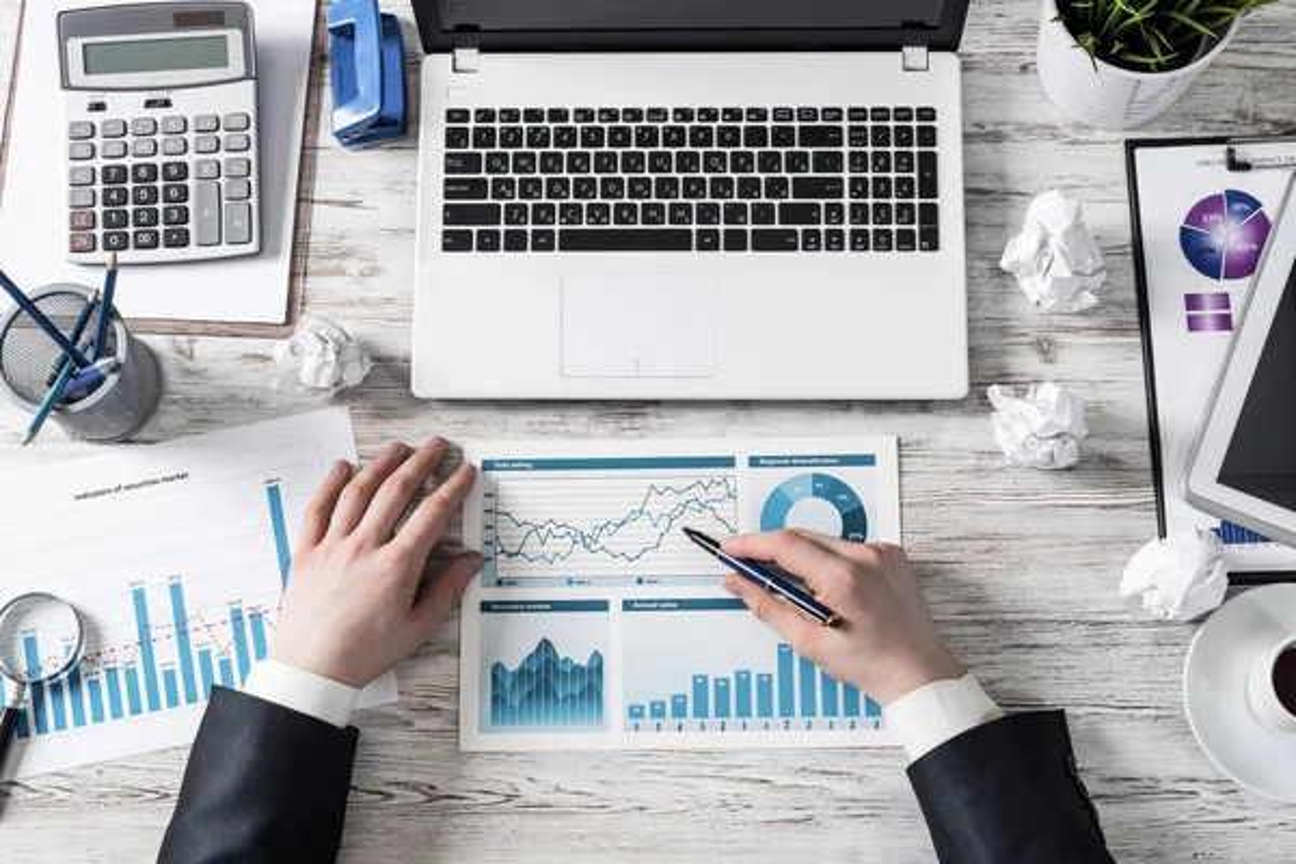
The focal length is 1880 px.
How long is the laptop keyboard, measured along its longest visible side, in feet? A rough figure will do. Answer in a sentence.
Answer:
A ruler laid along the laptop keyboard would read about 1 ft.
In this image, is the crumpled paper ball at <1057, 255> narrower than 0.44 ft? (Y/N)
Answer:
Y
Length of the printed chart document at <655, 595> (longest side), in feet? A rough figure will do. Answer in a sentence.
Answer:
From one end to the other, the printed chart document at <655, 595> is roughly 1 ft.
Quick one: depth of the printed chart document at <655, 595>, in feet? A rough figure will do. Answer in a sentence.
Answer:
Relative to the camera, the printed chart document at <655, 595> sits at a depth of 4 ft.
